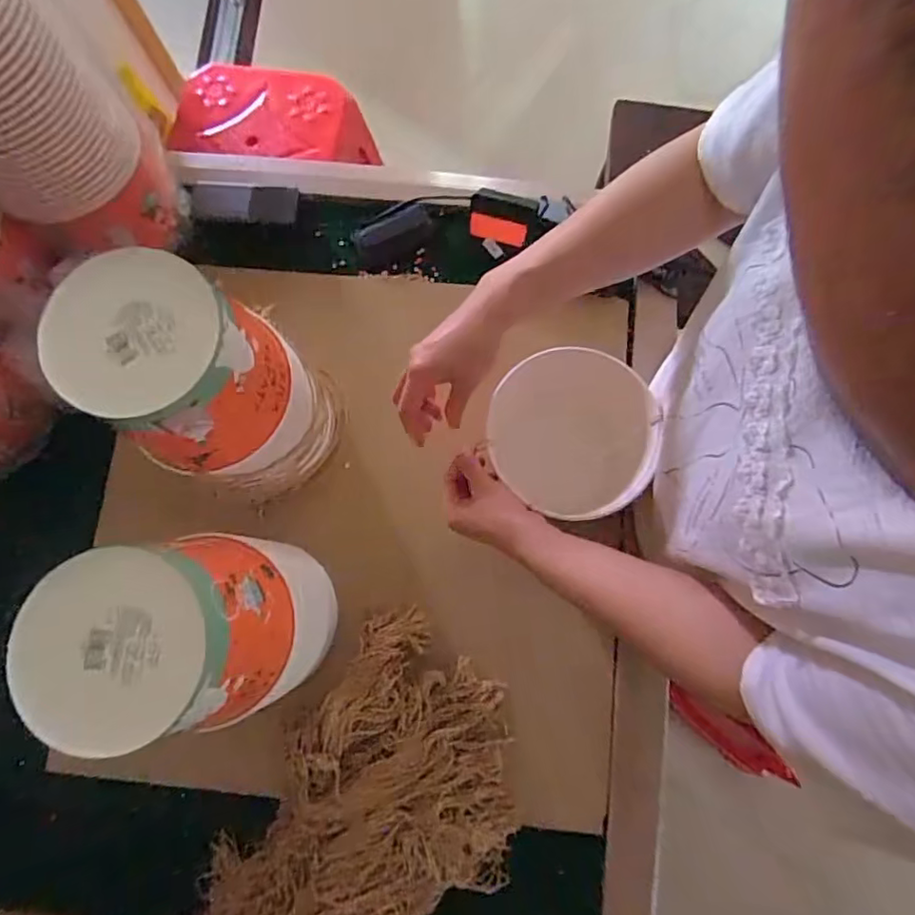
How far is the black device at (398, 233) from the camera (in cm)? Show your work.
Opposite edges: (357, 257), (433, 218)
Actual span ≈ 10.8 cm
Span in the image = √((433 − 357)² + (257 − 218)²) = 85 px
Focal length ≈ 580 px
Distance = focal length × actual span / span in the image = 580 × 10.8 / 85 = 73.7 cm
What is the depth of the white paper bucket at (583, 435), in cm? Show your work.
Opposite edges: (485, 434), (661, 434)
Actual span ≈ 18.3 cm
Span in the image = 661 − 485 = 176 px
Distance = focal length × actual span / span in the image = 580 × 18.3 / 176 = 60.3 cm
